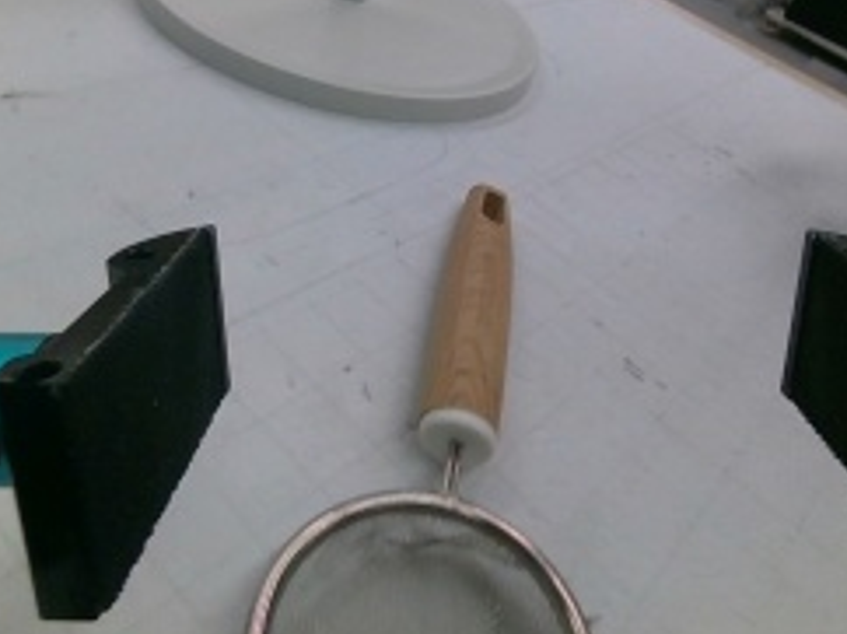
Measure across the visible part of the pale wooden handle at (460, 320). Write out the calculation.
Physical span ≈ 2.2 cm
Endpoints: (432, 317), (509, 327)
Apparent span = √((509 − 432)² + (327 − 317)²) = 78 px
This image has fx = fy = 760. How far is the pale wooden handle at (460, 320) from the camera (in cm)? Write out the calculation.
Distance = focal length × physical span / apparent span = 760 × 2.2 / 78 = 21.4 cm
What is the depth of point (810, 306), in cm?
9.9
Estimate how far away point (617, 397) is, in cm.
23.8
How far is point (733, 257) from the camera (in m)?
0.324
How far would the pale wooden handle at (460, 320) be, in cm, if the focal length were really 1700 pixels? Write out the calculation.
Distance = focal length × physical span / apparent span = 1700 × 2.2 / 78 = 47.9 cm
